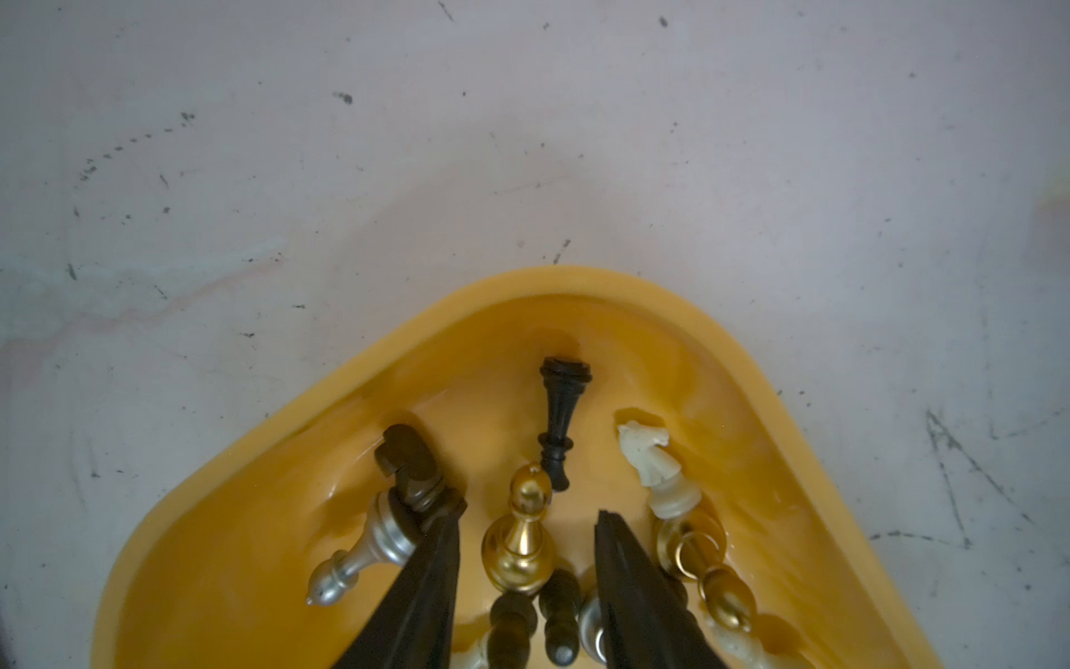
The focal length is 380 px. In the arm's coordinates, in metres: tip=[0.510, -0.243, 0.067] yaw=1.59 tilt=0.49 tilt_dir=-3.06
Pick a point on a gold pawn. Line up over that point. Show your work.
Gold pawn: pixel (519, 538)
Where the gripper would land: (531, 486)
Offset right in the picture ~ -0.004 m
Offset up in the picture ~ -0.017 m
Picture right, in the arm's axes = (cos(yaw), sin(yaw)) = (cos(1.59), sin(1.59)) = (-0.019, 1.000)
Picture up, in the arm's axes = (-sin(yaw), cos(yaw)) = (-1.000, -0.019)
Move = offset right * picture right + offset up * picture up = -0.004 * (-0.019, 1.000) + (-0.017) * (-1.000, -0.019) = (0.017, -0.004) m
Goal = tip + move = (0.510, -0.243) + (0.017, -0.004) = (0.527, -0.247) m
Distance to move = sqrt(0.017**2 + (-0.004)**2) = 0.017 m
Already lined up (within 0.02 m)? 0.017 < 0.02, so yes
